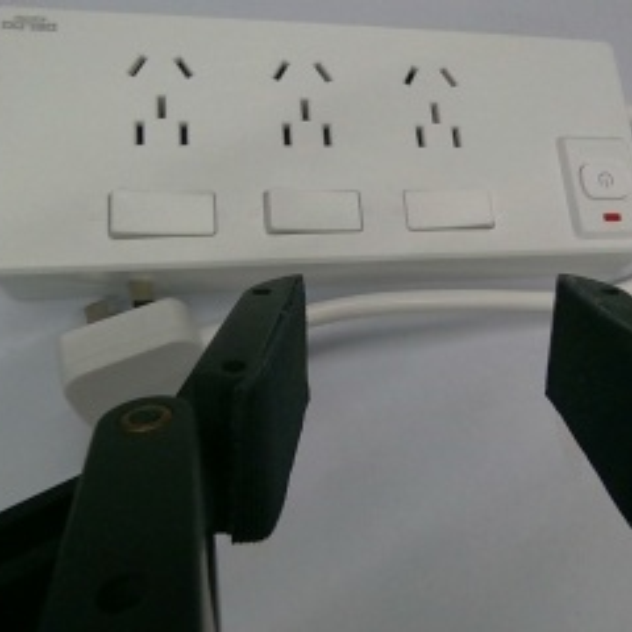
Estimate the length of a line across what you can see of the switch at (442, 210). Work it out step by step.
Real span ≈ 2.8 cm
Opposite edges: (406, 210), (491, 210)
Span in pixels = 491 - 406 = 85 px
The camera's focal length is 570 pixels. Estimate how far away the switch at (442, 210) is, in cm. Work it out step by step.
Depth = focal length · real span / span in pixels = 570 · 2.8 / 85 = 18.8 cm
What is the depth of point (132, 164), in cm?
16.6
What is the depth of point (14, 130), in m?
0.162
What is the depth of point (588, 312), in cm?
9.7
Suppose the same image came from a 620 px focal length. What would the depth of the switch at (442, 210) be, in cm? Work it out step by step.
Depth = focal length · real span / span in pixels = 620 · 2.8 / 85 = 20.4 cm
